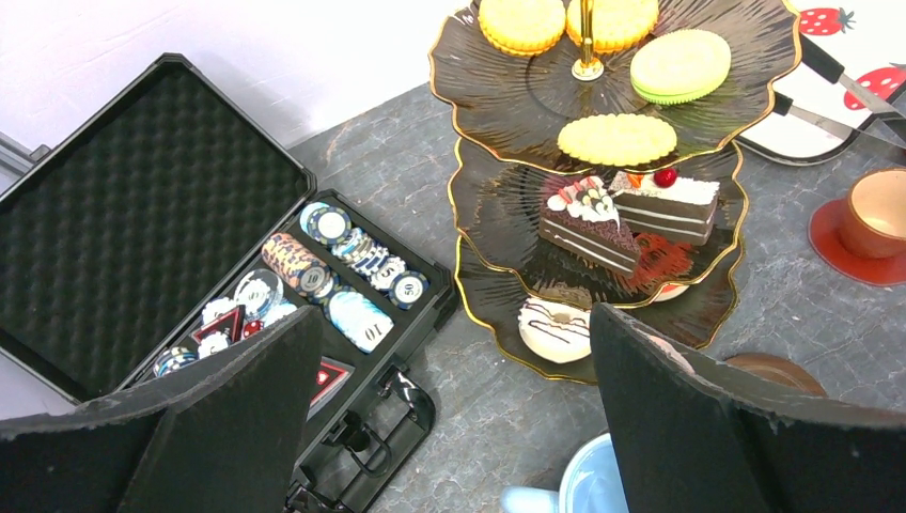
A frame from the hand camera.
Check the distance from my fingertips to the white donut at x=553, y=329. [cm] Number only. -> 24.5
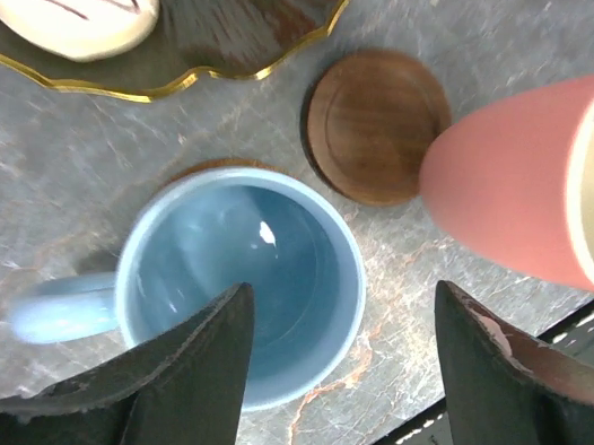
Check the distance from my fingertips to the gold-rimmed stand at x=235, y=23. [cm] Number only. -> 16.0
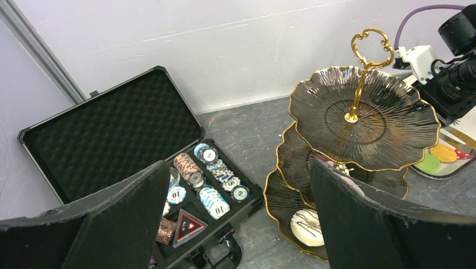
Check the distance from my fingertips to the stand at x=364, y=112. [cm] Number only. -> 23.9
